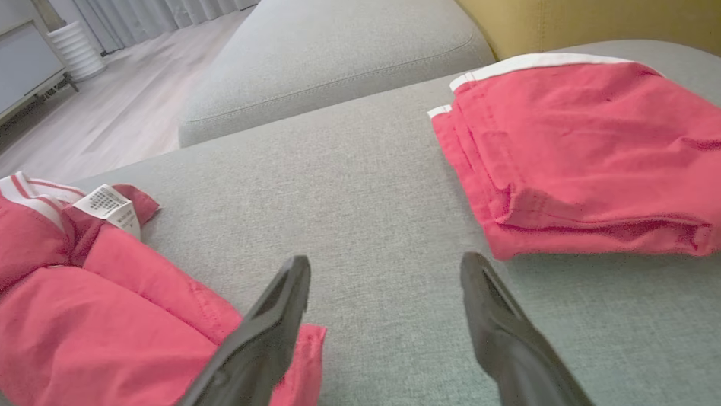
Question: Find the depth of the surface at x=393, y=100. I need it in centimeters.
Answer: 40.7

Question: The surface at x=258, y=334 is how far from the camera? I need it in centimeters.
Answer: 7.9

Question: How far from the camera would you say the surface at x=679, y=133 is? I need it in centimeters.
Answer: 20.7

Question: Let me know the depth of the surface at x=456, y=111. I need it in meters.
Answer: 0.261

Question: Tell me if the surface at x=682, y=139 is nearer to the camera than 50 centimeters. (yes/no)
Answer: Yes

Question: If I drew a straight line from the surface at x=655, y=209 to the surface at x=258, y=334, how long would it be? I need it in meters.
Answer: 0.181

